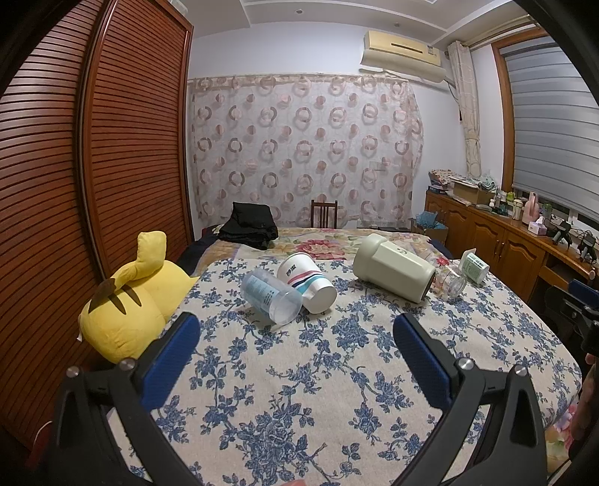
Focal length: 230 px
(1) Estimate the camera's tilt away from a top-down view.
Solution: 68 degrees
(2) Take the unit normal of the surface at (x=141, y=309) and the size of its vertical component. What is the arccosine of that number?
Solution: 43 degrees
